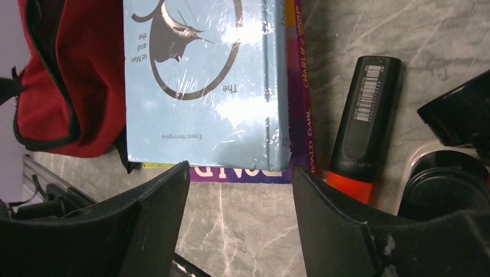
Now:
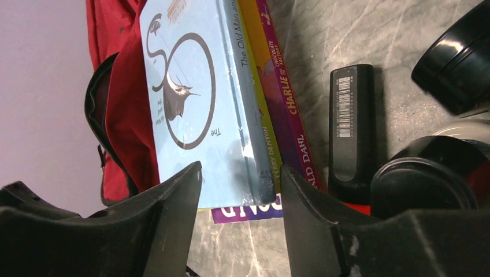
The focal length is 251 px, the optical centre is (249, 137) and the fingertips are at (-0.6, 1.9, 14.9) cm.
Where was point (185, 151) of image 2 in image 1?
[177, 101]
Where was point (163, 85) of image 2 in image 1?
[152, 17]
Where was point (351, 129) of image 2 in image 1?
[370, 115]
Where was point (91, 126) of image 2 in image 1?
[34, 42]
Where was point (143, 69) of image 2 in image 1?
out of view
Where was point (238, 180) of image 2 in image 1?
[251, 143]
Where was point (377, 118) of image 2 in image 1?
[392, 109]
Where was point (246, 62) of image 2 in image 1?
[284, 22]
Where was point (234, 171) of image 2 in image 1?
[248, 133]
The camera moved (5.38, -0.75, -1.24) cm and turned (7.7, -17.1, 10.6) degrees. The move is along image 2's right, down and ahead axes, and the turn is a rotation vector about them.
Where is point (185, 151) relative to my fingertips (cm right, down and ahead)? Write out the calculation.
In image 1: (177, 101)
Lens distortion: small
Corrected for the turn = (177, 101) rotated by (-7.7, 17.1, -10.6) degrees = (252, 142)
Shift in x = 252 - 185 = 67 px
Pixels from centre = 252 - 249 = 3 px
Depth = (focal length · move right - pixels from centre · move ahead) / shift = (251 · 5.38 - 3 · (-1.24)) / 67 = (1350.38 - (-3.72)) / 67 = 1354.1 / 67 = 20.2 cm
Right of the camera = (x - centre x) · depth / focal length = (185 - 249) · 20.2 / 251 = -5.2 cm
Down from the camera = (y - centre y) · depth / focal length = (151 - 137) · 20.2 / 251 = 1.1 cm
Offset = (right, down, depth) - fingertips = (-5.2, 1.1, 20.2) - (-0.6, 1.9, 14.9) = (-4.6, -0.8, 5.3) cm
If I closed now, would that point be between the fingertips? no
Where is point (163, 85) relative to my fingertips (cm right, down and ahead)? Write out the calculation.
In image 1: (152, 17)
Lens distortion: small
Corrected for the turn = (152, 17) rotated by (-7.7, 17.1, -10.6) degrees = (219, 74)
Shift in x = 219 - 163 = 56 px
Pixels from centre = 219 - 249 = -30 px
Depth = (focal length · move right - pixels from centre · move ahead) / shift = (251 · 5.38 - (-30) · (-1.24)) / 56 = (1350.38 - 37.2) / 56 = 1313.18 / 56 = 23.4 cm
Right of the camera = (x - centre x) · depth / focal length = (163 - 249) · 23.4 / 251 = -8.0 cm
Down from the camera = (y - centre y) · depth / focal length = (85 - 137) · 23.4 / 251 = -4.8 cm
Offset = (right, down, depth) - fingertips = (-8.0, -4.8, 23.4) - (-0.6, 1.9, 14.9) = (-7.4, -6.7, 8.5) cm
If I closed now, would that point be between the fingertips? no
